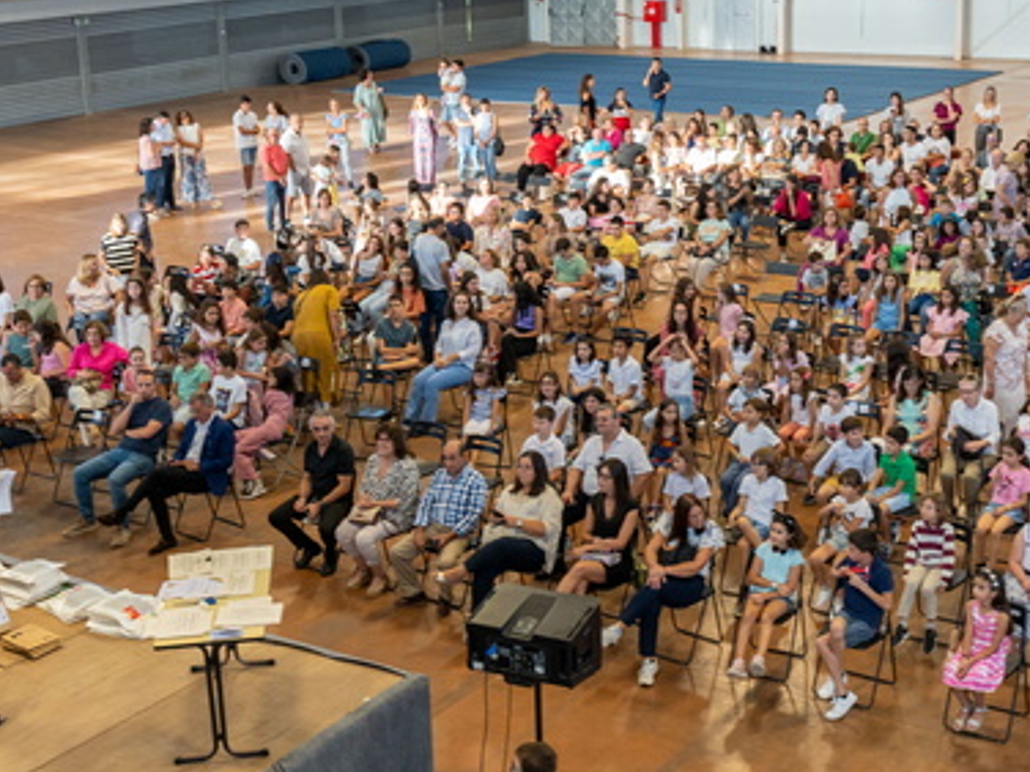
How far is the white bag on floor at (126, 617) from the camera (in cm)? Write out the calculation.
Endpoints: (89, 609), (158, 608)
Actual span ≈ 36.0 cm
Apparent span = √((158 - 89)² + (609 - 608)²) = 69 px
Focal length ≈ 1510 px
Depth = focal length · actual span / apparent span = 1510 · 36.0 / 69 = 787.8 cm
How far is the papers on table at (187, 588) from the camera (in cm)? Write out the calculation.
Endpoints: (158, 591), (224, 588)
Actual span ≈ 29.1 cm
Apparent span = √((224 - 158)² + (591 - 588)²) = 66 px
Depth = focal length · actual span / apparent span = 1510 · 29.1 / 66 = 665.8 cm
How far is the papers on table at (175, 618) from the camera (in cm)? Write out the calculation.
Endpoints: (146, 623), (213, 620)
Actual span ≈ 28.7 cm
Apparent span = √((213 - 146)² + (623 - 620)²) = 67 px
Depth = focal length · actual span / apparent span = 1510 · 28.7 / 67 = 646.8 cm
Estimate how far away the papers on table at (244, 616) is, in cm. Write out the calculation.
Endpoints: (214, 618), (282, 611)
Actual span ≈ 29.3 cm
Apparent span = √((282 - 214)² + (618 - 611)²) = 68 px
Depth = focal length · actual span / apparent span = 1510 · 29.3 / 68 = 650.6 cm
